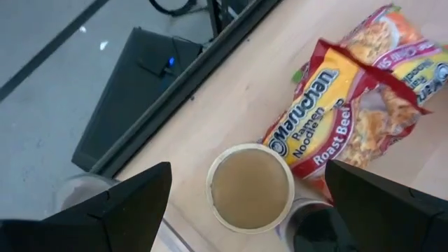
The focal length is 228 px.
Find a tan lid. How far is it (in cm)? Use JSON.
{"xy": [252, 188], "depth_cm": 14.8}
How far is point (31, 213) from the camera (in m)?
1.080
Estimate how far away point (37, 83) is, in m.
1.230
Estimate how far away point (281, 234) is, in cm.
17.5
